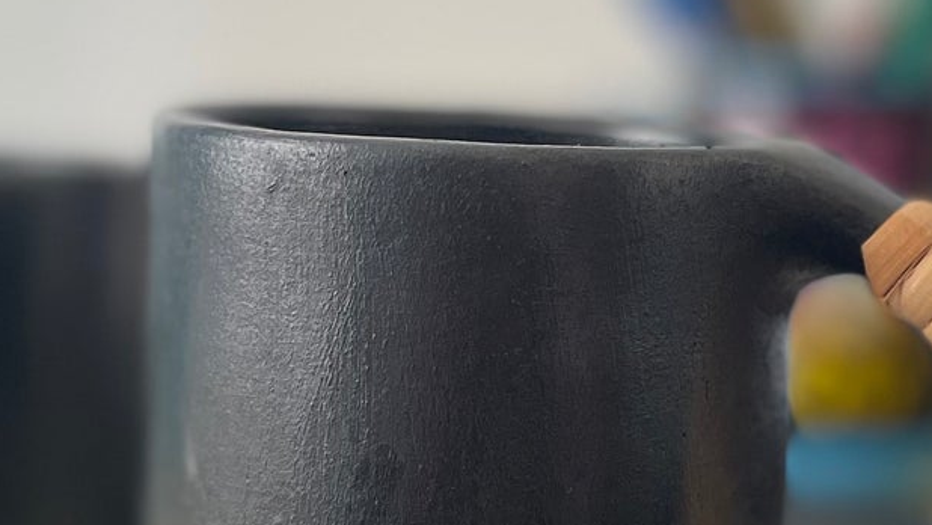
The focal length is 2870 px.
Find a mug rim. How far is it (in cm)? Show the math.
Location: (429, 125)
Endpoints: (162, 119), (730, 138)
Size in pixels = sqrt((730 - 162)^2 + (138 - 119)^2) = 568 px
True size ≈ 8.3 cm
Depth = focal length * true size / size in pixels = 2870 * 8.3 / 568 = 41.9 cm
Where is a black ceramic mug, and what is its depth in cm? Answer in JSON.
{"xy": [507, 512], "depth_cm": 36.2}
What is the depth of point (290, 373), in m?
0.367
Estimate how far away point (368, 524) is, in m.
0.363
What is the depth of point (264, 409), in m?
0.370
